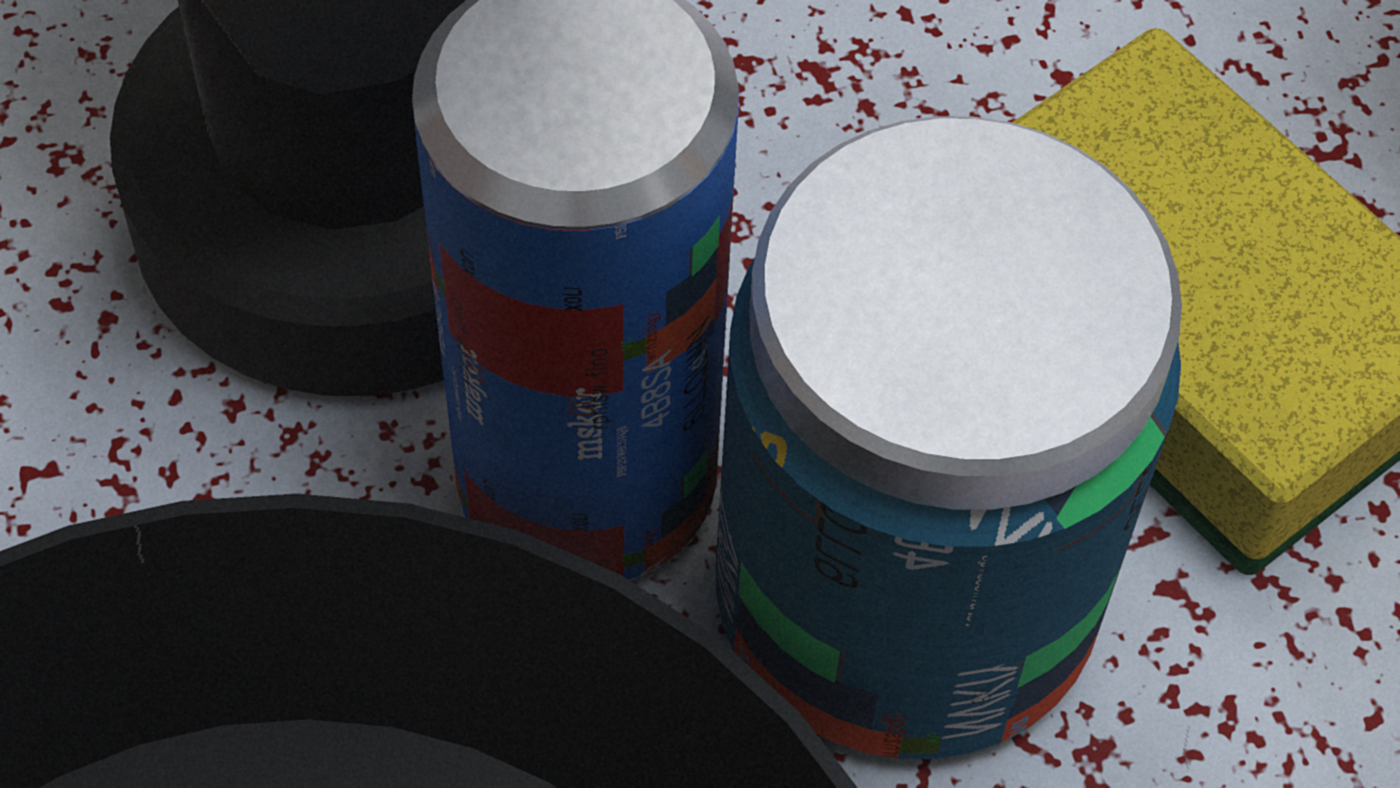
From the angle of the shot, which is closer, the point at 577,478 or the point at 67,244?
the point at 577,478

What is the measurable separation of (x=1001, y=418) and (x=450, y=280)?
98 mm

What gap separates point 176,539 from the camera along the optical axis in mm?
489

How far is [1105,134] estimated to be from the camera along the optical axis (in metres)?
0.55

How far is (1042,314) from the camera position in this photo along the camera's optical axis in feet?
1.42

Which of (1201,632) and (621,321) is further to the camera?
(1201,632)

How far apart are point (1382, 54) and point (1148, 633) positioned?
161 millimetres

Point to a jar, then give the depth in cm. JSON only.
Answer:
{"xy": [940, 430], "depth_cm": 42.1}

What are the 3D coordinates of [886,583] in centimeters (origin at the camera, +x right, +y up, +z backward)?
(3.1, -3.2, -44.8)

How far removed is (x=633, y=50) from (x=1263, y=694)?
0.624ft

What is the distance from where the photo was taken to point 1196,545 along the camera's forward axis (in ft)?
1.77

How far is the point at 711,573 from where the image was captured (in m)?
0.53

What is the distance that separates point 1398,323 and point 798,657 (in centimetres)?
14.2

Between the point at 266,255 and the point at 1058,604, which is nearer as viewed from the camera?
the point at 1058,604

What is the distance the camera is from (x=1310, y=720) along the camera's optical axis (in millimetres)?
520

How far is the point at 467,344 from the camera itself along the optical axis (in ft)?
1.52

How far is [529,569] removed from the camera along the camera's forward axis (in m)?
0.49

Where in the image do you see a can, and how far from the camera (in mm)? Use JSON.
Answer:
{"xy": [581, 265], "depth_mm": 428}

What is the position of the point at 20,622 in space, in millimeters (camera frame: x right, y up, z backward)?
(-124, -42, -487)
